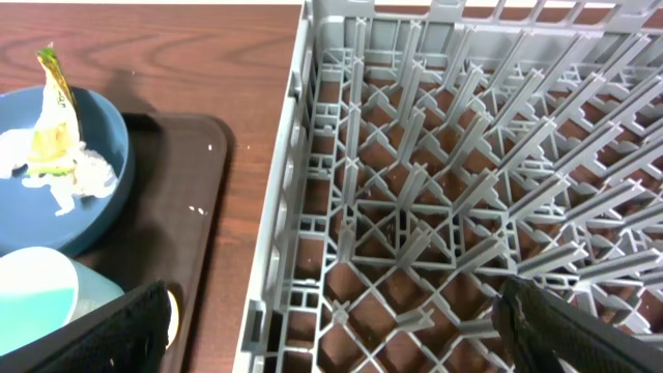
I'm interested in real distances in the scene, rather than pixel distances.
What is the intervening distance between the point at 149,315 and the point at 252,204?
0.863 ft

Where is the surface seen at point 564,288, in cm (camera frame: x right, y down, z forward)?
(20.2, 8.9, 28.6)

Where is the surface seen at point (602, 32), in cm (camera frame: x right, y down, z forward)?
(30.1, -16.7, 36.6)

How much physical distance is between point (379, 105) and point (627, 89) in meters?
0.292

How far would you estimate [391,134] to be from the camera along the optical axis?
36.8cm

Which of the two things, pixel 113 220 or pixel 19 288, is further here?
pixel 113 220

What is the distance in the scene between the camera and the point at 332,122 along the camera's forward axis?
14.57 inches

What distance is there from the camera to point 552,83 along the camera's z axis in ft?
1.216

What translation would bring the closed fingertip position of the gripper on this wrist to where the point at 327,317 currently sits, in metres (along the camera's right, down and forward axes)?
(0.000, 0.077, 0.189)

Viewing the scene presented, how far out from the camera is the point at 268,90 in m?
0.406

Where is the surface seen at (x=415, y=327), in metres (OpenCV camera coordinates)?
(0.062, 0.102, 0.238)

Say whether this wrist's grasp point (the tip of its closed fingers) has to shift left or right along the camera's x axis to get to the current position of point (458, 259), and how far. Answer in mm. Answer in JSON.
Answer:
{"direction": "right", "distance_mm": 115}

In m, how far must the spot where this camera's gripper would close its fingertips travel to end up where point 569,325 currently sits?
0.057

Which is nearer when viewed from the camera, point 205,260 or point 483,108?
point 205,260

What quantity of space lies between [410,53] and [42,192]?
414 mm

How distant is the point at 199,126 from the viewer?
37.5cm

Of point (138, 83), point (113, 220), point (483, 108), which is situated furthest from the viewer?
point (138, 83)

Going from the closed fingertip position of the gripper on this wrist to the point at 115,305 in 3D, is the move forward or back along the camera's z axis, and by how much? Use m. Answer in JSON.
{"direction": "back", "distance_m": 0.021}

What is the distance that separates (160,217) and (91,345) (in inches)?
11.71

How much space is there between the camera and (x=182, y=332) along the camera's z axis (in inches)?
11.08

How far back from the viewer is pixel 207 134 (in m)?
0.374

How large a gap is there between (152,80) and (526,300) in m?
0.455

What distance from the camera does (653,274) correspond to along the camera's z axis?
0.283 m

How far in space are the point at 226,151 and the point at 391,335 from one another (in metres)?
0.242

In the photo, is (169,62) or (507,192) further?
(169,62)

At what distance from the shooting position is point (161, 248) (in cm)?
32.1

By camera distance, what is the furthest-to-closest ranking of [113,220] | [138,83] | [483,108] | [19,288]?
[138,83], [483,108], [113,220], [19,288]
